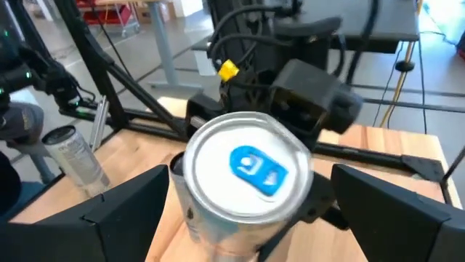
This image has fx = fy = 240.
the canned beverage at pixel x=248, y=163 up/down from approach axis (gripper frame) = Up 1.0 centimetres
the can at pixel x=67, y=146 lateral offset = Left 28.6 centimetres
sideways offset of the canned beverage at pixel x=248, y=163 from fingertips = Left 0.3 centimetres
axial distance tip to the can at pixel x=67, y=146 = 26.3 centimetres
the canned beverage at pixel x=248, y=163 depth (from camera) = 9.7 centimetres
